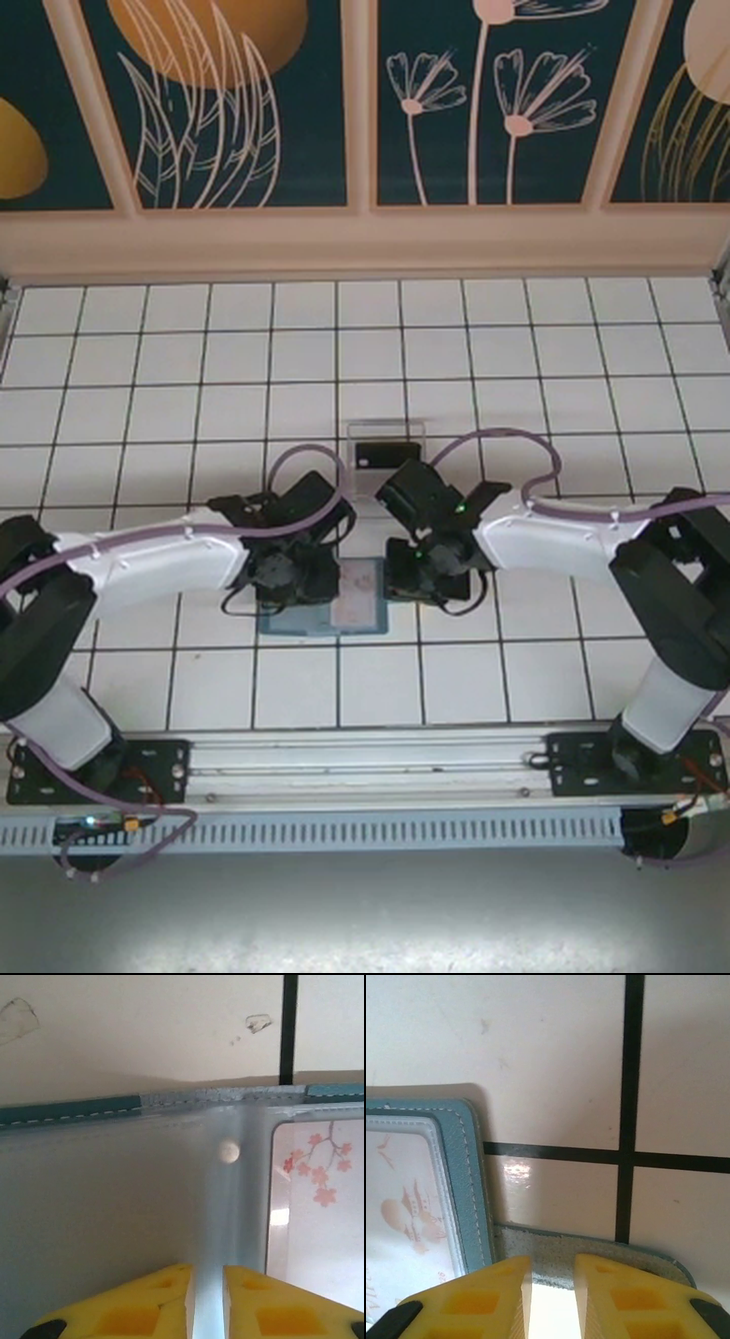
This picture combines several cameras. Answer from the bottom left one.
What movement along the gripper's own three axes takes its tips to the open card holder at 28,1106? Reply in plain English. It needs 0.041 m left, 0.044 m up and 0.010 m forward.
